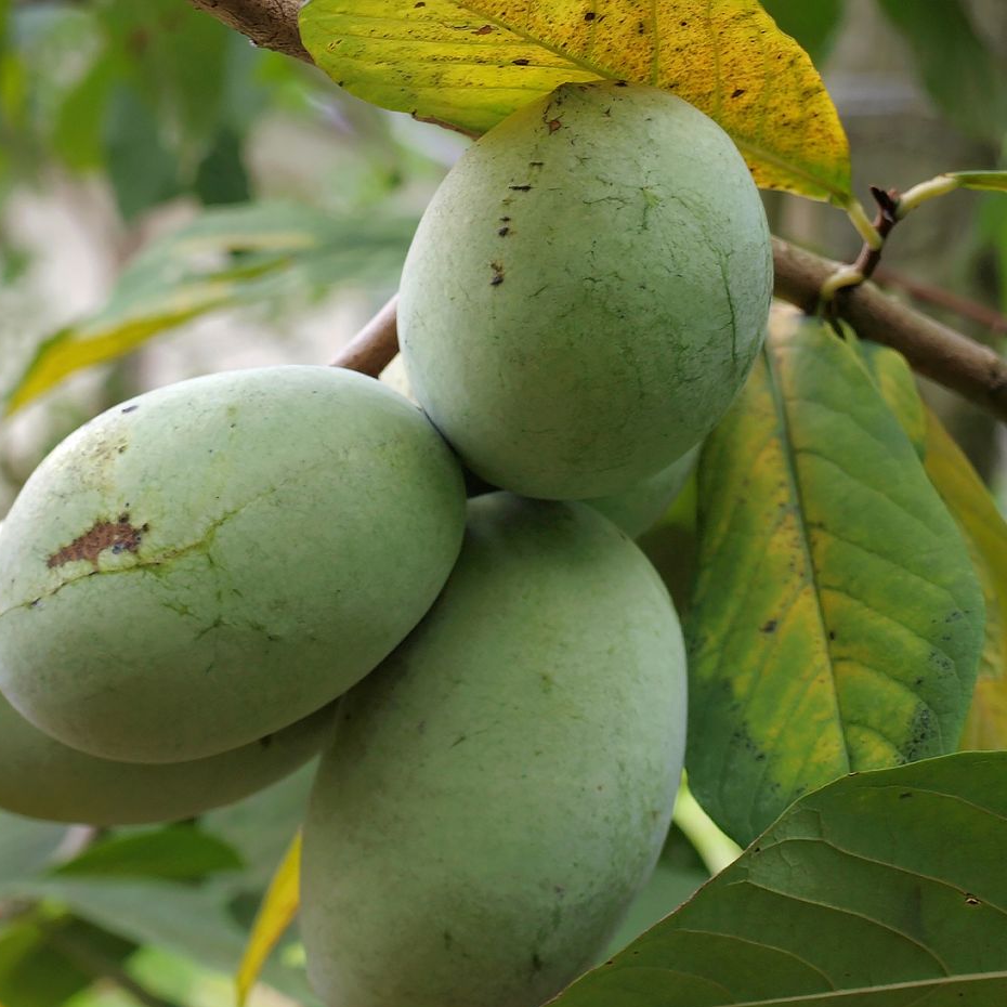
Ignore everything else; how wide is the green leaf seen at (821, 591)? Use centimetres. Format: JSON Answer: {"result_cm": 5.5}
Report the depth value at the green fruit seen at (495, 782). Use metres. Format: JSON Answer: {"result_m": 0.341}
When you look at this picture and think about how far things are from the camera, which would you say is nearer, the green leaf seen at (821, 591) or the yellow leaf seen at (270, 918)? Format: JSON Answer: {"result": "green leaf"}
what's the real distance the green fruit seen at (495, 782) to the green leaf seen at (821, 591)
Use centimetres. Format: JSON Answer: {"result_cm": 7.8}
